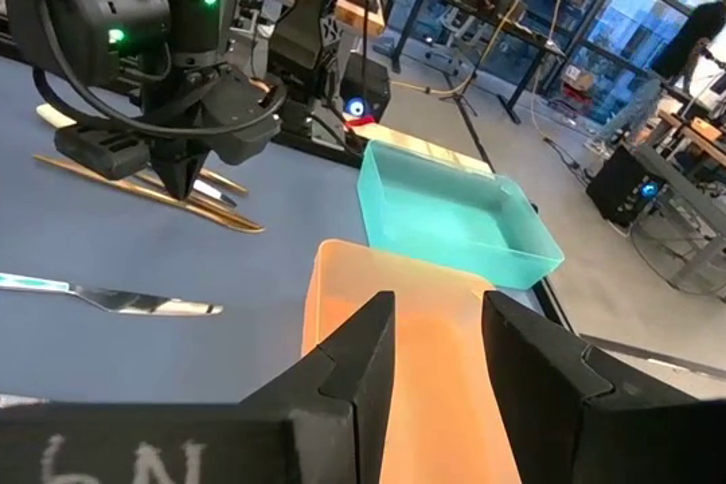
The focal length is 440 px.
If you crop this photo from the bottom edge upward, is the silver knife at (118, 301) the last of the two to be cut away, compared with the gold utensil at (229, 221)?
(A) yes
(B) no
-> B
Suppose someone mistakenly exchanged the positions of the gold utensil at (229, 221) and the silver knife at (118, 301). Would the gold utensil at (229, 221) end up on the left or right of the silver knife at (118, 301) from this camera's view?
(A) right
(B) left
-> B
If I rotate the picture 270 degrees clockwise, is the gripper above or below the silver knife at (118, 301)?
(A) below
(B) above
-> B
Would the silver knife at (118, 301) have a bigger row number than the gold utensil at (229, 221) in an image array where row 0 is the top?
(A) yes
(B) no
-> A
